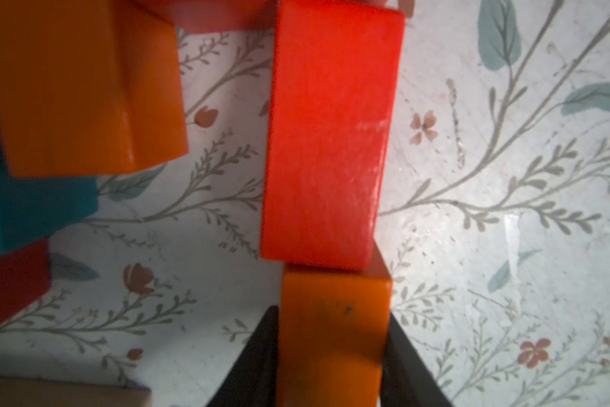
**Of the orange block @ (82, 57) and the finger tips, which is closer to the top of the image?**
the orange block @ (82, 57)

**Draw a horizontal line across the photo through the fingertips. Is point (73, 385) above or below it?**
below

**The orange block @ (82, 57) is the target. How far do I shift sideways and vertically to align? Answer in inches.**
2.1 to the left and 3.2 up

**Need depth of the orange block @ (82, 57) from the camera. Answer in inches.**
2.3

